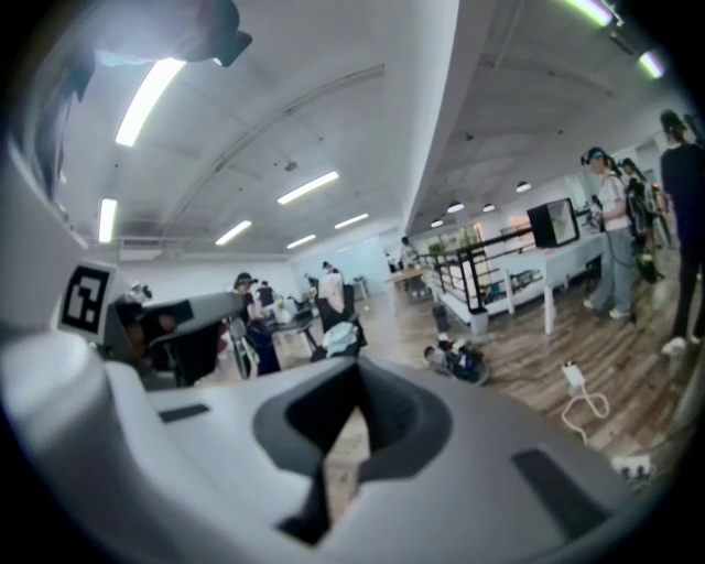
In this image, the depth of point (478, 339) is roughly 5.0 feet.
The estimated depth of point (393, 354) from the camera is 6.3 feet.
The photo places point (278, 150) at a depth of 8.0 feet.
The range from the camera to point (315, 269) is 19.1 feet.
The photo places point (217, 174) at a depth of 7.6 feet.
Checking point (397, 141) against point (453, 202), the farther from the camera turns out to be point (453, 202).
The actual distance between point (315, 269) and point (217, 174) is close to 13.4 feet.
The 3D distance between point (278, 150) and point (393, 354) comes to 12.7 feet.
